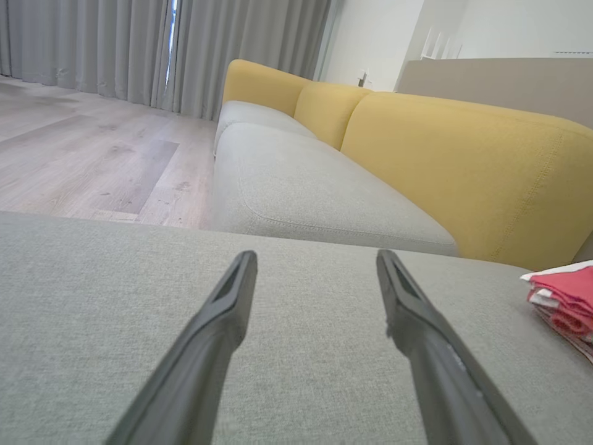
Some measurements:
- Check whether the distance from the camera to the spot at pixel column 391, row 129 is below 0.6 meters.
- no
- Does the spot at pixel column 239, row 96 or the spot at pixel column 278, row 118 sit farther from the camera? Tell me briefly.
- The spot at pixel column 239, row 96, I'd say.
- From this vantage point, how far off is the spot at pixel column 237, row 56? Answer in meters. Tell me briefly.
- The spot at pixel column 237, row 56 sits about 3.23 meters away.
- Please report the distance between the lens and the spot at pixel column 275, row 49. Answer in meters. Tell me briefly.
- The spot at pixel column 275, row 49 sits about 3.28 meters away.
